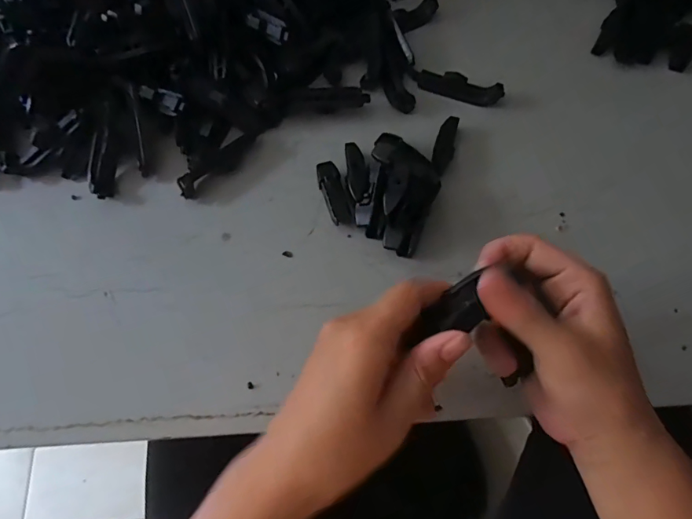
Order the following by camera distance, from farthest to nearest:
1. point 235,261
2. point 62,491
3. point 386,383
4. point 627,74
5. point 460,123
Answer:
point 62,491
point 627,74
point 460,123
point 235,261
point 386,383

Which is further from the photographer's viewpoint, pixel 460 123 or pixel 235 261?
pixel 460 123

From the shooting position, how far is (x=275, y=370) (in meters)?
0.297

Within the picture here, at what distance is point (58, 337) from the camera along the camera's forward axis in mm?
299

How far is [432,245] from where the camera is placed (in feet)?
1.107

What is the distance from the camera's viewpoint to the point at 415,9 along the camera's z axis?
0.413 m

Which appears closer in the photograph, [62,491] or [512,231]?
[512,231]

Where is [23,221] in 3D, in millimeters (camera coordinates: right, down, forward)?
(-233, -28, 329)

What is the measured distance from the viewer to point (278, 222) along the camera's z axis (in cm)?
33.9

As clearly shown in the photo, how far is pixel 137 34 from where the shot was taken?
333 millimetres

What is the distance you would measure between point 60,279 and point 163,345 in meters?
0.088

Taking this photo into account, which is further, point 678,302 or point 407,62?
point 407,62

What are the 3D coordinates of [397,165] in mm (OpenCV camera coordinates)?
(38, -70, 338)

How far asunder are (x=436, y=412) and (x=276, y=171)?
211 mm

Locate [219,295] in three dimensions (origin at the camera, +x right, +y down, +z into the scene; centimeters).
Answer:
(-8.8, 2.5, 31.7)

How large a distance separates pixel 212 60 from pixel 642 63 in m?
0.379

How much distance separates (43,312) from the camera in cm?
30.4

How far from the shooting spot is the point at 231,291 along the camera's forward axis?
0.319 m

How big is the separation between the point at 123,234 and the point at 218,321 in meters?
0.098

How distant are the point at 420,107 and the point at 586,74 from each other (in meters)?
0.158

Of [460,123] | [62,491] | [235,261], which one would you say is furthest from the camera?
[62,491]

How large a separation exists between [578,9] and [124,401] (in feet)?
1.686

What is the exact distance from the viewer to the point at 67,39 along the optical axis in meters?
0.324
